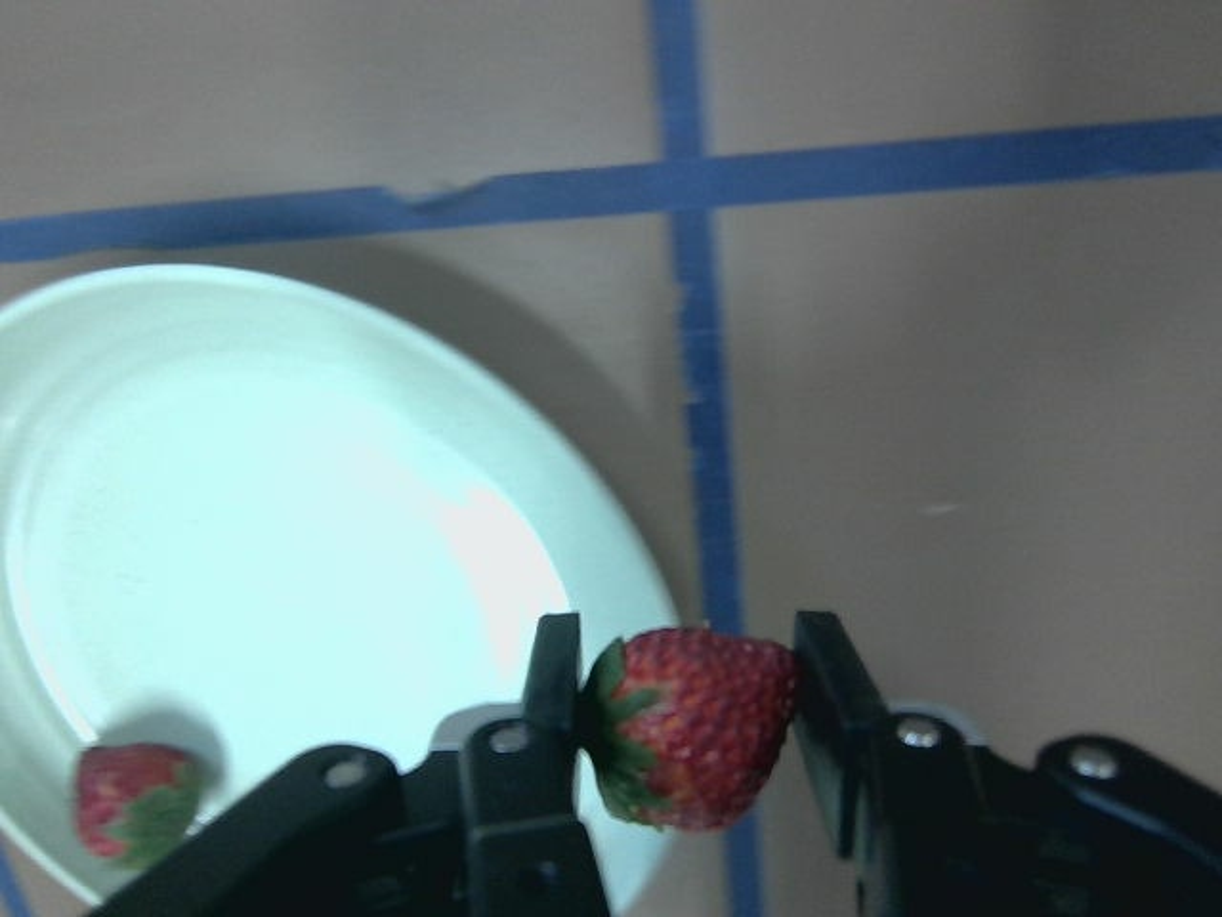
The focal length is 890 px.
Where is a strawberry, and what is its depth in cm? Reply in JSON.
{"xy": [684, 707], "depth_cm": 12.7}
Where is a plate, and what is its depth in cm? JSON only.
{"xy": [291, 530], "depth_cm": 21.1}
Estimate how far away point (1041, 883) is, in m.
0.091
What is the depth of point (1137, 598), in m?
0.195
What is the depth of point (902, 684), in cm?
21.0
